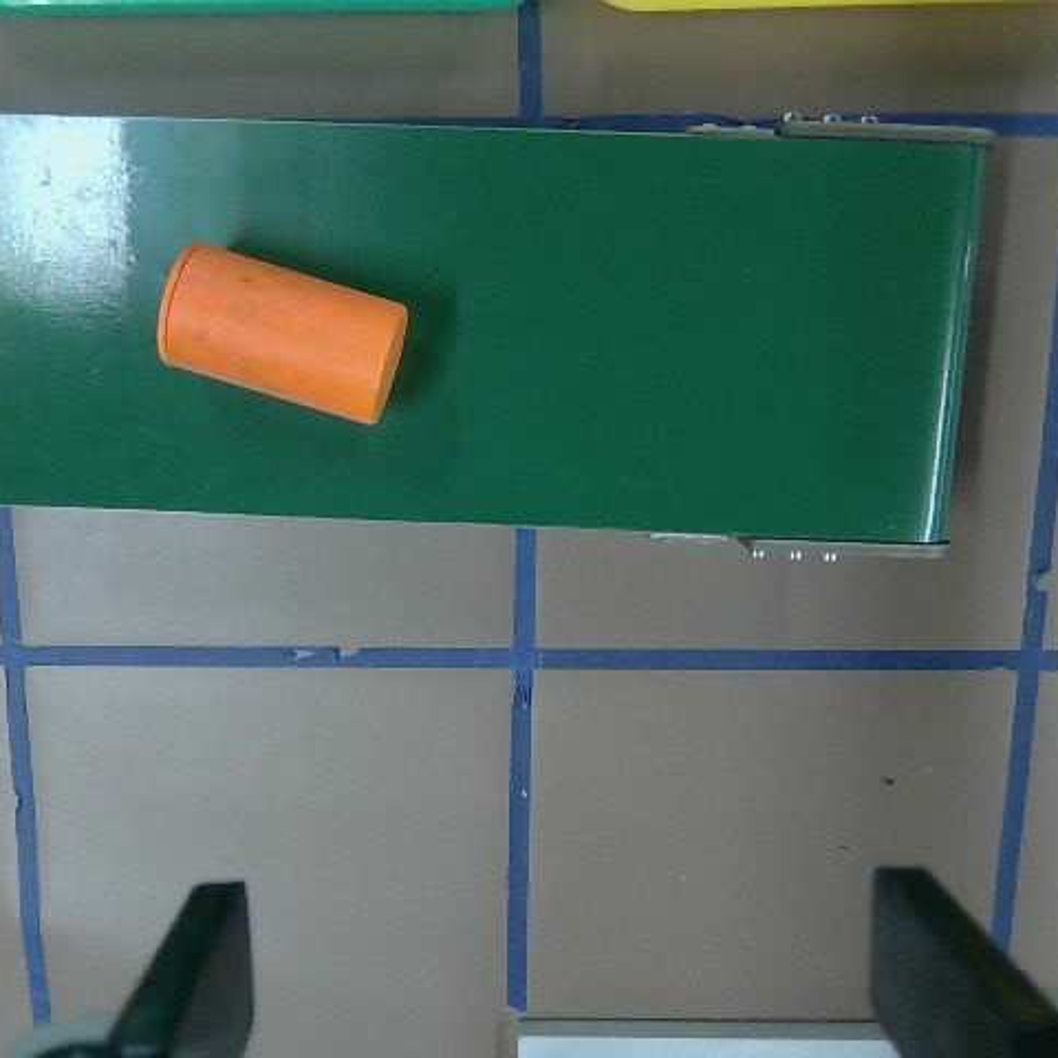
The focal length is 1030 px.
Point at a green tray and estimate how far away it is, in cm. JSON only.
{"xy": [677, 331], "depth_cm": 39.0}
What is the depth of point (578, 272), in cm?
38.8
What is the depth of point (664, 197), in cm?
38.2
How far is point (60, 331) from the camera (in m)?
0.398
